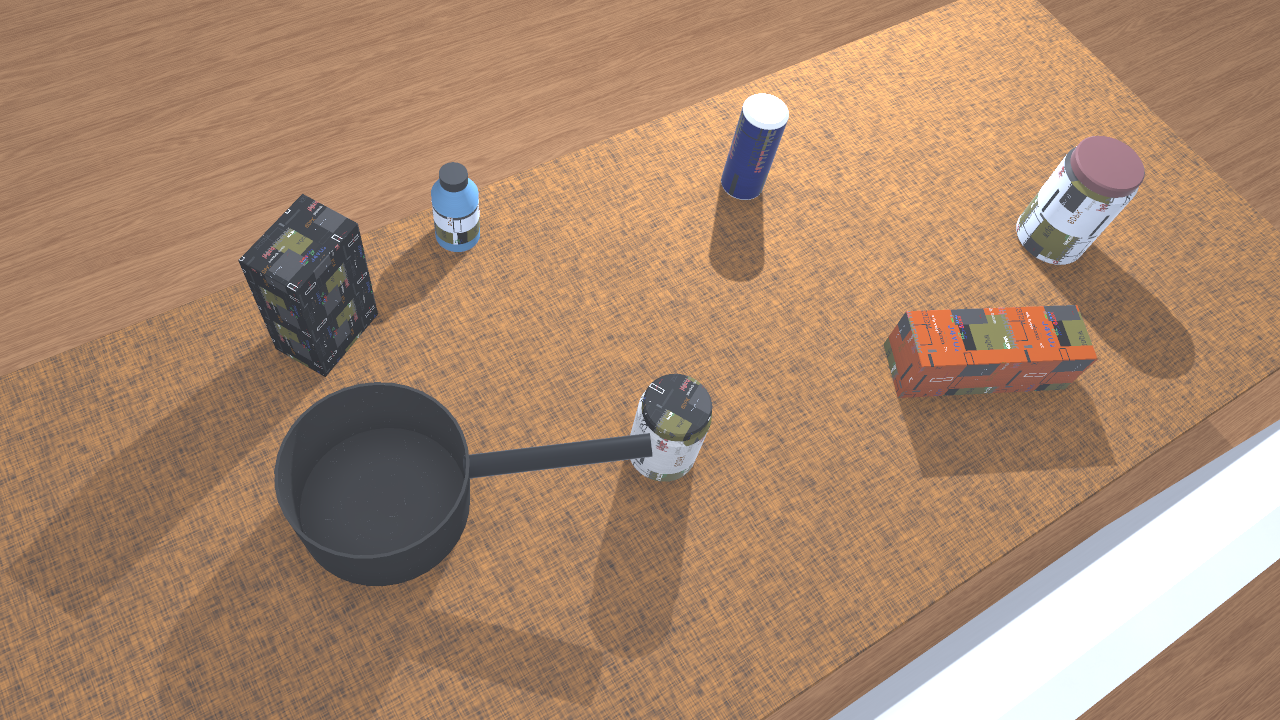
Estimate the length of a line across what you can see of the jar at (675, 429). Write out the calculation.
Physical span ~ 6.9 cm
Edges: (636, 413), (702, 441)
Span in pixels = sqrt((702 - 636)**2 + (441 - 413)**2) = 72 px
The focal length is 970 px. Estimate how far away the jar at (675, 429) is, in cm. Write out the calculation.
Depth = focal length * physical span / span in pixels = 970 * 6.9 / 72 = 93.0 cm
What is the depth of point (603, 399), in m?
1.033
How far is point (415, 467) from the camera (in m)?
0.967
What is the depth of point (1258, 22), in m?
2.592
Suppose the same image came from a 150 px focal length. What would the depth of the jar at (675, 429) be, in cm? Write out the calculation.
Depth = focal length * physical span / span in pixels = 150 * 6.9 / 72 = 14.4 cm
